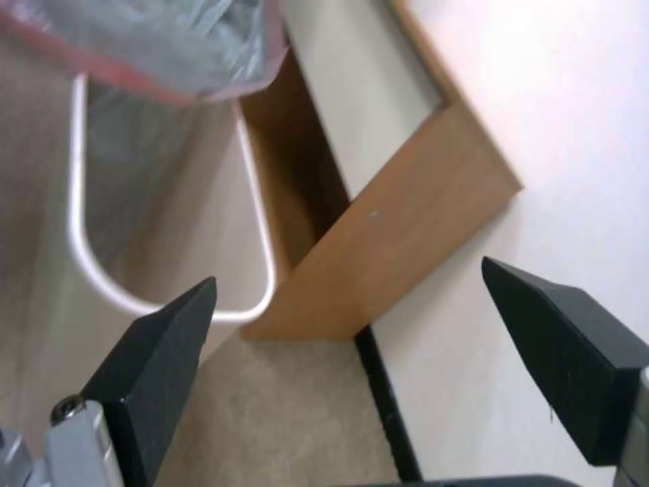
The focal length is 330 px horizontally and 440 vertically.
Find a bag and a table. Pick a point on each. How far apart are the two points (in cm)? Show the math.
Bag: pixel (170, 40), depth ≈ 26.6 cm
Table: pixel (405, 223), depth ≈ 50.7 cm
Offset across the image ≈ 27.2 cm
Depth offset = 50.7 - 26.6 = 24.1 cm
Straight-line distance = √(offset across the image² + depth offset²) = √(27.2² + 24.1²) = 36.3 cm
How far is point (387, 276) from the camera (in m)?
0.625
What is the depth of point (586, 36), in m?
0.556
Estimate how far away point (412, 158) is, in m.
0.397
